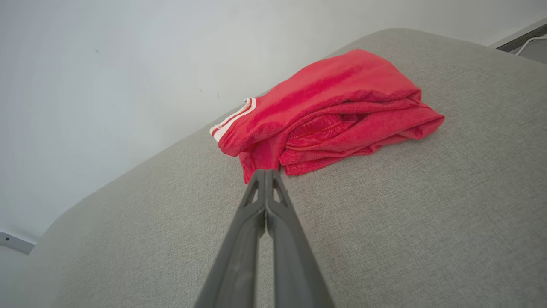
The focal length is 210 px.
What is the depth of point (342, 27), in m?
0.54
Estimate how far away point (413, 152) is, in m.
0.20
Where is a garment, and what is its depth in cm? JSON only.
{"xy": [333, 111], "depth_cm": 19.8}
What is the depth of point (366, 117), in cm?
20.2
